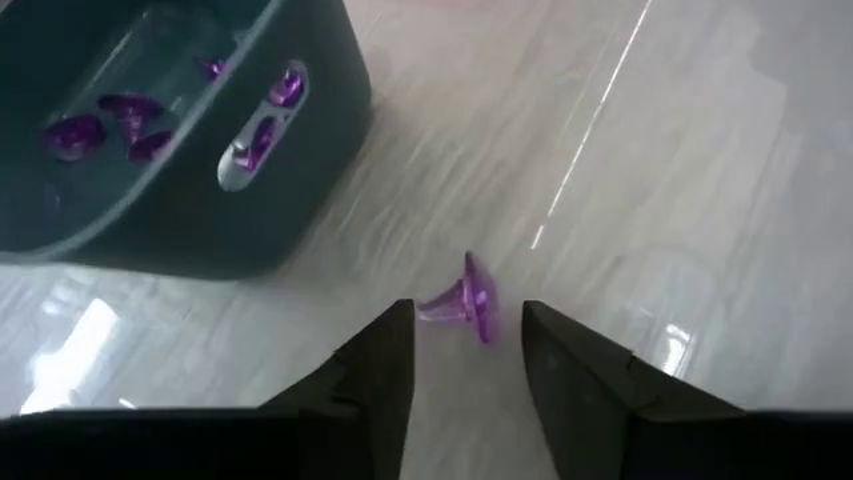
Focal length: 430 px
Q: What's the offset between my fingertips and the small purple trinket at (465,300), per axis of my own frame? Use cm.
A: Left: 0.1 cm, then up: 0.1 cm, then forward: 0.8 cm
